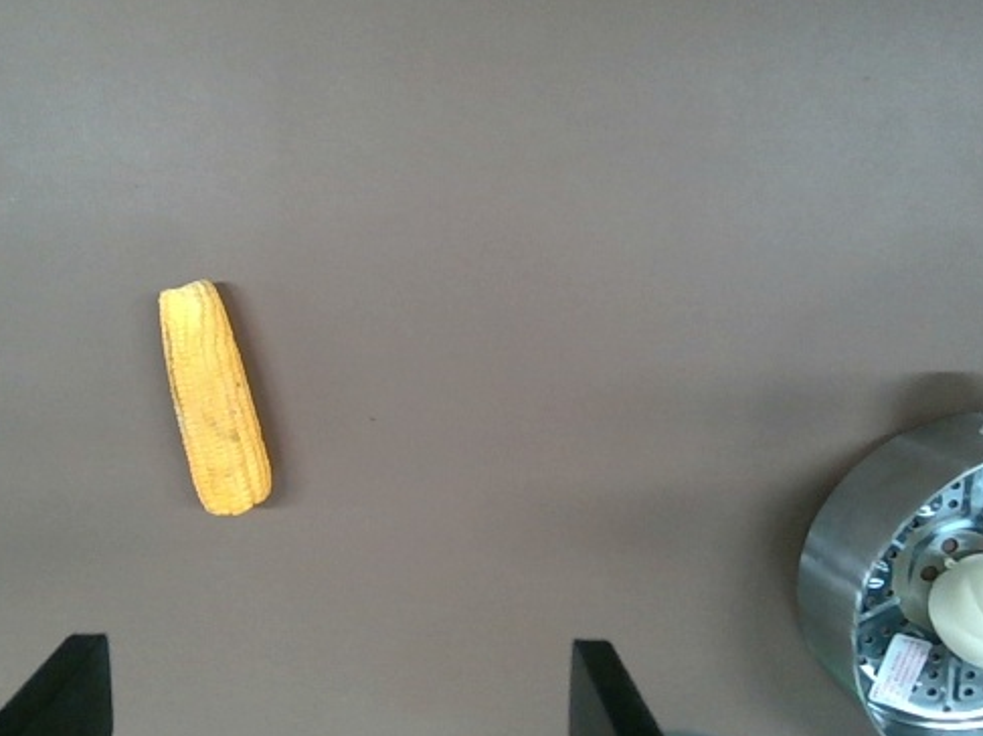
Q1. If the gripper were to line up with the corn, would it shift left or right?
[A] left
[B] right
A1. [A]

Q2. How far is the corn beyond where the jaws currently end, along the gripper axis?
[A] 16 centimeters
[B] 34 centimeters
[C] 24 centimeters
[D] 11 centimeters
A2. [B]

